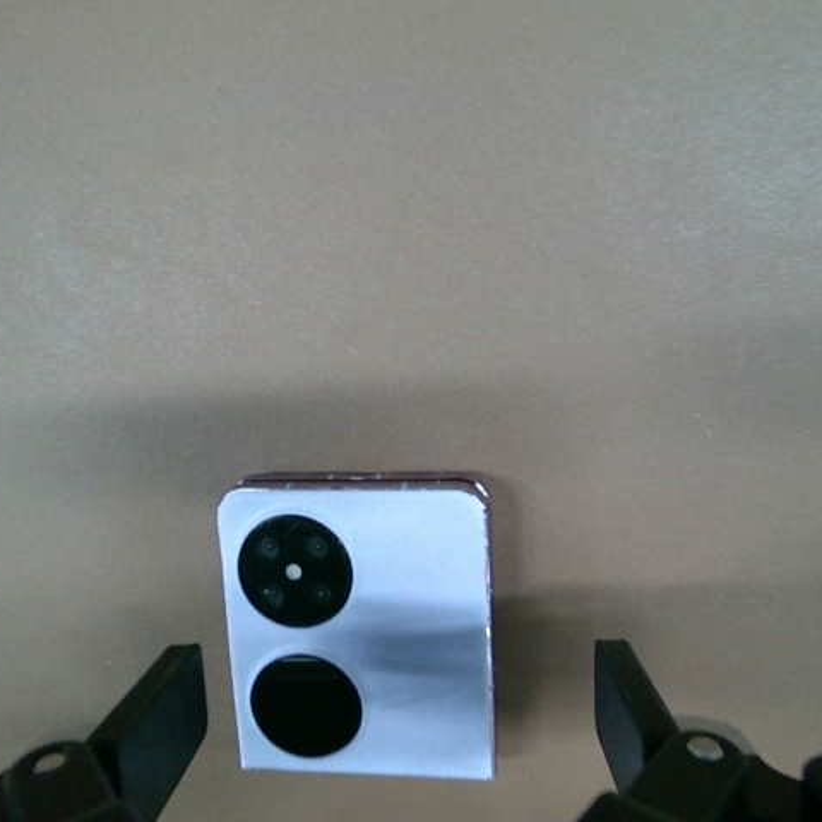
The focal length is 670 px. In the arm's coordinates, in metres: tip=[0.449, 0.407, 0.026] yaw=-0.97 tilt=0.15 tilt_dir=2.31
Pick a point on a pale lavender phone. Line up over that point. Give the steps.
Pale lavender phone: pixel (358, 636)
Where the gripper would land: (403, 647)
Offset right in the image ≈ -0.011 m
Offset up in the image ≈ 0.003 m
Image right, in the arm's axes = (cos(yaw), sin(yaw)) = (cos(-0.97), sin(-0.97)) = (0.565, -0.825)
Image up, in the arm's axes = (-sin(yaw), cos(yaw)) = (0.825, 0.565)
Move = offset right × image right + offset up × image up = -0.011 × (0.565, -0.825) + 0.003 × (0.825, 0.565) = (-0.004, 0.011) m
Target = tip + move = (0.449, 0.407) + (-0.004, 0.011) = (0.445, 0.418) m
Length of the move = √((-0.004)² + 0.011²) = 0.012 m
Lined up to begin with (within 0.02 m)? 0.012 < 0.02, so yes
